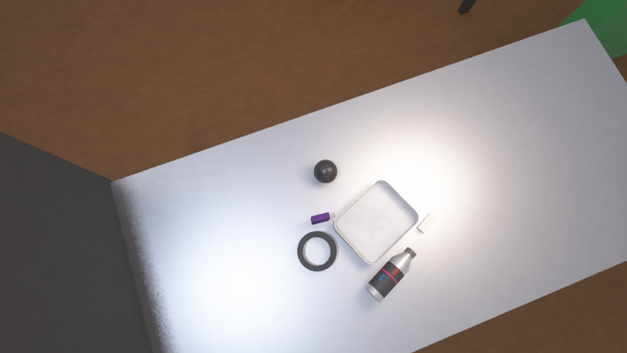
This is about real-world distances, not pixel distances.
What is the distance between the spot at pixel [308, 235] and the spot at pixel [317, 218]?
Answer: 6.2 cm
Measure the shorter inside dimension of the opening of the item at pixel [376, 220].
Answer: 15.3 cm
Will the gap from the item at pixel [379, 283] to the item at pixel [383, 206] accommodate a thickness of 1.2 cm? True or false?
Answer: true
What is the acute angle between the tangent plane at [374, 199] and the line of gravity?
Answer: 90°
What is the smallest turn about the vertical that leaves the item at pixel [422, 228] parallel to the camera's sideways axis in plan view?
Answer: 47°
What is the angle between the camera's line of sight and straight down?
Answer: 14°
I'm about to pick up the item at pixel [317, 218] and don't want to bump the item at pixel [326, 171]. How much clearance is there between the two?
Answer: 8.4 cm
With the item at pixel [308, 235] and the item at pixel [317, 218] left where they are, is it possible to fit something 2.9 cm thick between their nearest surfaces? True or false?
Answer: false
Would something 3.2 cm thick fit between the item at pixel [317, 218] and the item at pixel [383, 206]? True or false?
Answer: false
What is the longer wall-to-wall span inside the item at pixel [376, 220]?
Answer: 19.3 cm
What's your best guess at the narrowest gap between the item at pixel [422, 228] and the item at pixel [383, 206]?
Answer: 1.1 cm
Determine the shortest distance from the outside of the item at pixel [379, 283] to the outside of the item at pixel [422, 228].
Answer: 6.3 cm
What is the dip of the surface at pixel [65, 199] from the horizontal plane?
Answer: 90°
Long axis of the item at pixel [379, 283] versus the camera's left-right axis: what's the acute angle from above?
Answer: 45°
